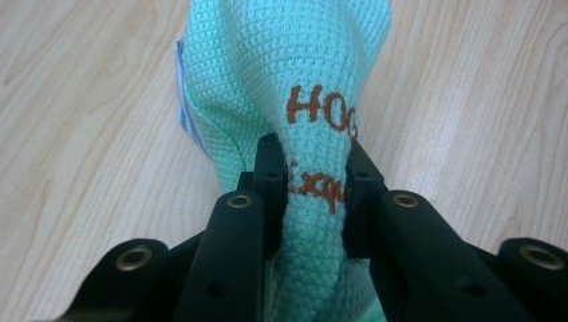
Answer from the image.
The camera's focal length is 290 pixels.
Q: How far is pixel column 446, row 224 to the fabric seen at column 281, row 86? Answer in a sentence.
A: The real-world distance between pixel column 446, row 224 and the fabric seen at column 281, row 86 is approximately 5.6 cm.
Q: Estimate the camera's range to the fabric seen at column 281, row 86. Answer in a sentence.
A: The range from the camera to the fabric seen at column 281, row 86 is 8.6 cm.
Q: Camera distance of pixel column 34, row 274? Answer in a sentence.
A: The camera sees pixel column 34, row 274 at a depth of 14.9 cm.
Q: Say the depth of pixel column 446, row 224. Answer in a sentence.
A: The distance from the camera to pixel column 446, row 224 comes out to 6.7 cm.
